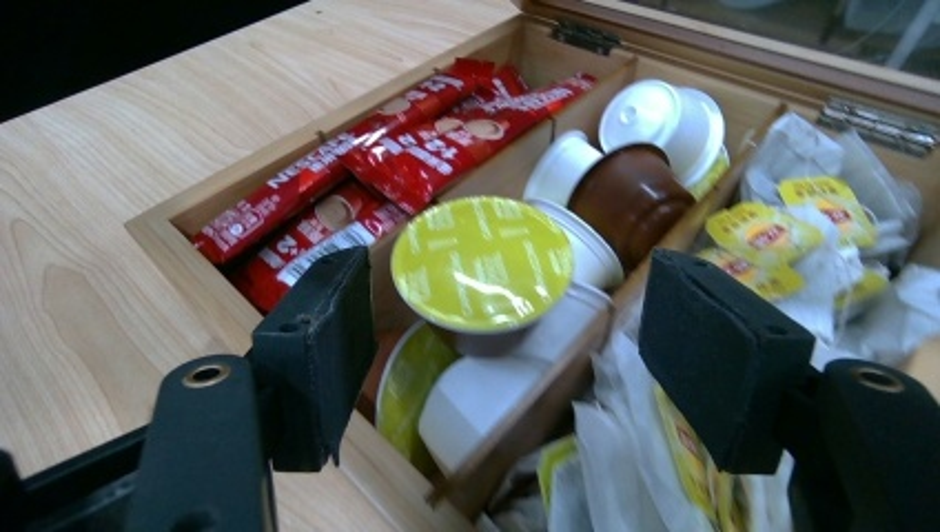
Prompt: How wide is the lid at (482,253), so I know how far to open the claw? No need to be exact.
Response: roughly 52 mm

